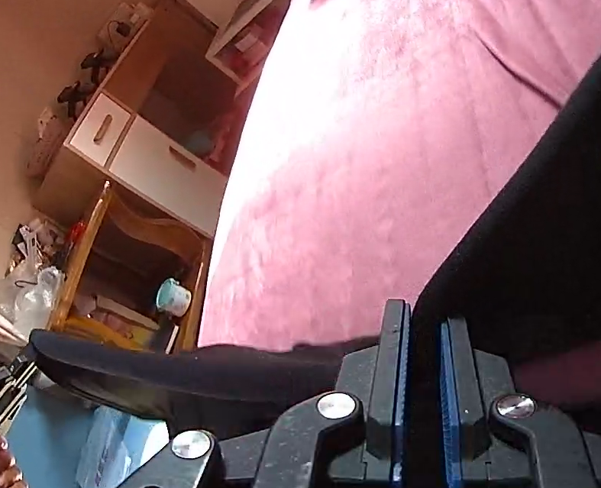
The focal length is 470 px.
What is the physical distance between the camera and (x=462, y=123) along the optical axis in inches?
15.38

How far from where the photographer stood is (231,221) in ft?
2.367

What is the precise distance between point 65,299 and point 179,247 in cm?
51.4

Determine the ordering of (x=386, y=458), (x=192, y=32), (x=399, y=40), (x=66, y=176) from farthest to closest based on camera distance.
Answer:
(x=192, y=32) → (x=66, y=176) → (x=399, y=40) → (x=386, y=458)

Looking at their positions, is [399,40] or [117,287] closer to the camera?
[399,40]

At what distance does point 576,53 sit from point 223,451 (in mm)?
383

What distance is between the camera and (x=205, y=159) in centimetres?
202.7

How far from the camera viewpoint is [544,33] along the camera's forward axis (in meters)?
0.354

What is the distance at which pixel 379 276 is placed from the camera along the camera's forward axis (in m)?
0.389

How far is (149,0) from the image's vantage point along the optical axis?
6.816 feet

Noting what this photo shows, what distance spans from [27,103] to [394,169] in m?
2.163

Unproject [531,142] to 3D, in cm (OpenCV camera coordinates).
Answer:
(17.1, -7.5, 31.6)

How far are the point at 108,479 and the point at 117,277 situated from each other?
933mm

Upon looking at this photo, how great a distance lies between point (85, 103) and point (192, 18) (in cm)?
67.1

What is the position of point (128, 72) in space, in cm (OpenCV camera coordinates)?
(-79.0, -71.2, 188.5)

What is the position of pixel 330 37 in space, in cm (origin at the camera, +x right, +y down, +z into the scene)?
(4.1, -35.7, 76.5)

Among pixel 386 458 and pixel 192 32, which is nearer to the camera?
pixel 386 458

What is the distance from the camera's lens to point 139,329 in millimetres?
1612

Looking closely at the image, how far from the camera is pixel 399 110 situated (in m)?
0.482

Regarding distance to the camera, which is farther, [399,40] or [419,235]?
[399,40]

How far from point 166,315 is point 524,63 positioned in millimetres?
1495

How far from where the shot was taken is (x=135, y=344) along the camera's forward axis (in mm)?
1543

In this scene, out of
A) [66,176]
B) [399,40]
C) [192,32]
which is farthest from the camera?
[192,32]
